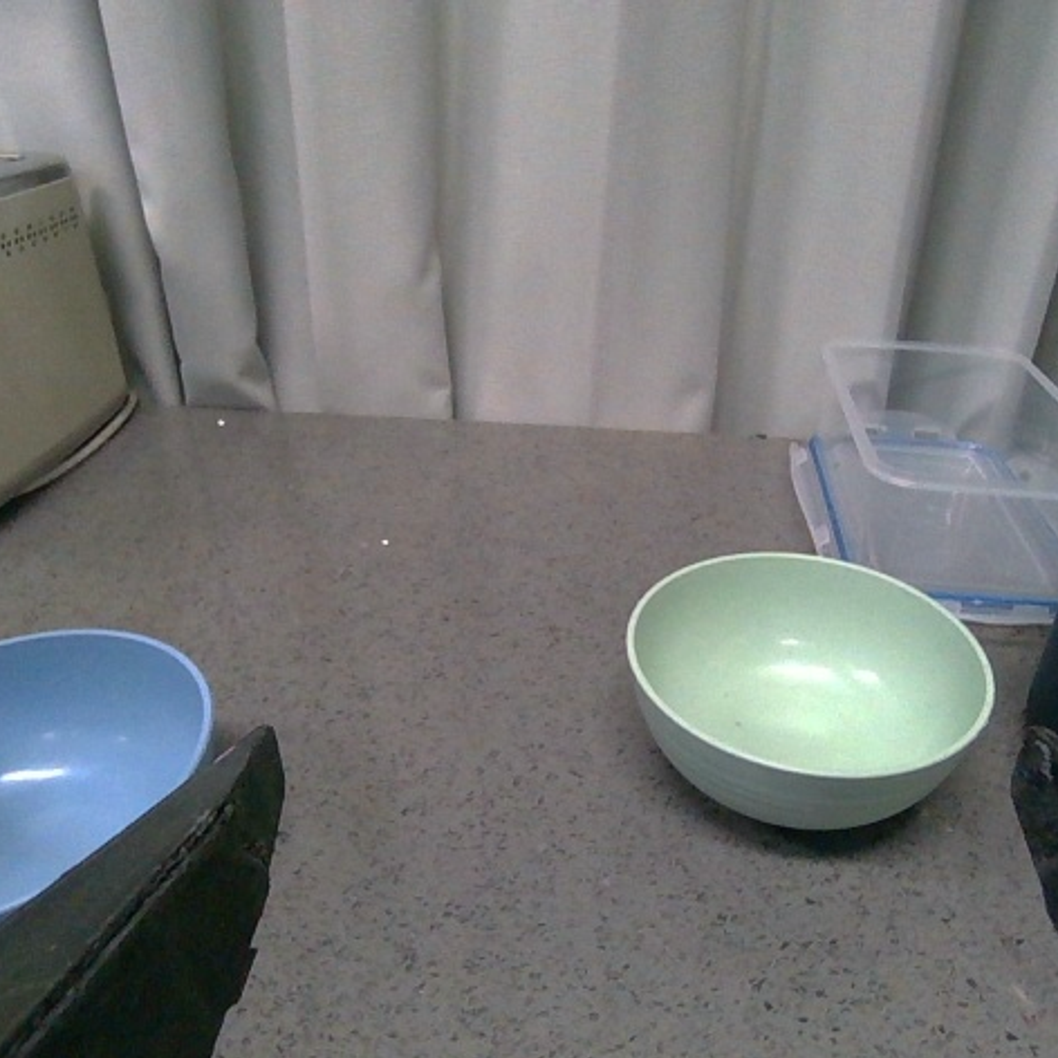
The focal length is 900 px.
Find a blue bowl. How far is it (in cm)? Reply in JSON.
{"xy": [7, 776], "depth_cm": 34.9}
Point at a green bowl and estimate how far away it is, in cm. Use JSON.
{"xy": [810, 684], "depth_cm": 39.6}
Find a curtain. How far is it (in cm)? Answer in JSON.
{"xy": [579, 205], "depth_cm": 58.5}
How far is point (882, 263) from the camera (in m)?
0.593
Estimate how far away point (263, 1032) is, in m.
0.270
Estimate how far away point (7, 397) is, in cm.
54.7
